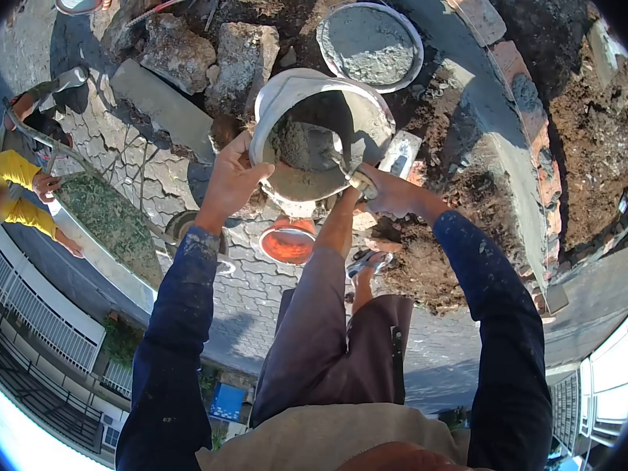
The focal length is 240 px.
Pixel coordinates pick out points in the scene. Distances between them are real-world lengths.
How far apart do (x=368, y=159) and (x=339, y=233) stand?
0.257 m

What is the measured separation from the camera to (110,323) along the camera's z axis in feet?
12.955

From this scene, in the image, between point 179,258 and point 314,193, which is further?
point 314,193

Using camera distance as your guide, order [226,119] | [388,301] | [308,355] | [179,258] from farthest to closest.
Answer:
[388,301]
[226,119]
[308,355]
[179,258]

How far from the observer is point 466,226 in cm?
31.4

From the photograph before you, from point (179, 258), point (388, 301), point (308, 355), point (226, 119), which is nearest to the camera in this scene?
point (179, 258)

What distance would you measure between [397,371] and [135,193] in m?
1.456

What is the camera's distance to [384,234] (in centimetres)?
105.6

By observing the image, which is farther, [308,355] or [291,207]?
[291,207]

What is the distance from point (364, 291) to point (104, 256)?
1.291m

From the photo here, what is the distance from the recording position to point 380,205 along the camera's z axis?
0.410 m

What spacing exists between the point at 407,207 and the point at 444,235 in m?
0.079

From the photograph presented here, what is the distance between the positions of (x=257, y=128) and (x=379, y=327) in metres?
0.583

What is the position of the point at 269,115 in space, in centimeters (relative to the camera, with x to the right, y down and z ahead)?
(-5.3, -14.4, 26.2)

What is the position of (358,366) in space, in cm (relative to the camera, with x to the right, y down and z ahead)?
(10.2, 29.6, 48.3)

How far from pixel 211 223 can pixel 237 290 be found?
154.1cm

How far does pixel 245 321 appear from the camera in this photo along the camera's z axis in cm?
220.5

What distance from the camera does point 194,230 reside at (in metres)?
0.290

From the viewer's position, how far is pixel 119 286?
88.8 cm

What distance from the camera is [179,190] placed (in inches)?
42.74

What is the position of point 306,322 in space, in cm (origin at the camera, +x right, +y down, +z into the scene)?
(-1.6, 18.3, 48.5)

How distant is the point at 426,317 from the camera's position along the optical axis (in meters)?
1.572

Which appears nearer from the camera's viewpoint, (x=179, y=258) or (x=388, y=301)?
(x=179, y=258)
